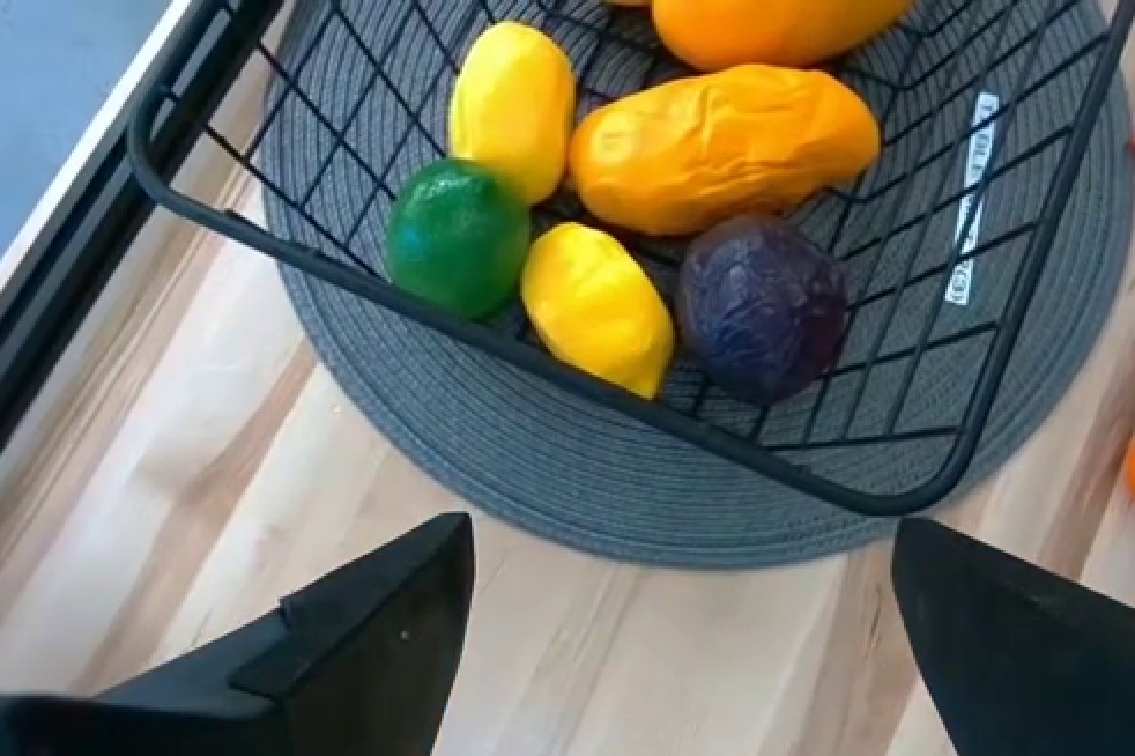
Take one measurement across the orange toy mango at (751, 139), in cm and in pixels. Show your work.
Real size ≈ 11.2 cm
Endpoints: (575, 183), (869, 111)
Apparent size = √((869 - 575)² + (183 - 111)²) = 303 px
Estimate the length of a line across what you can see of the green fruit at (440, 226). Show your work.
Real size ≈ 4.5 cm
Endpoints: (396, 206), (520, 264)
Apparent size = √((520 - 396)² + (264 - 206)²) = 137 px
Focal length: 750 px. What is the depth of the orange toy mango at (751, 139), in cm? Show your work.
Depth = focal length × real size / apparent size = 750 × 11.2 / 303 = 27.7 cm
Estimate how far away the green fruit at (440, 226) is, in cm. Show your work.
Depth = focal length × real size / apparent size = 750 × 4.5 / 137 = 24.6 cm
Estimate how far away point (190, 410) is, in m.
0.296
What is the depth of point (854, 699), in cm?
28.2
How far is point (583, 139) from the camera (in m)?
0.279
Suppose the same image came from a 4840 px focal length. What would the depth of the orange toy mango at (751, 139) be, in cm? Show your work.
Depth = focal length × real size / apparent size = 4840 × 11.2 / 303 = 178.9 cm
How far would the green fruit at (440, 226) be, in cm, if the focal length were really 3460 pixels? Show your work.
Depth = focal length × real size / apparent size = 3460 × 4.5 / 137 = 113.6 cm
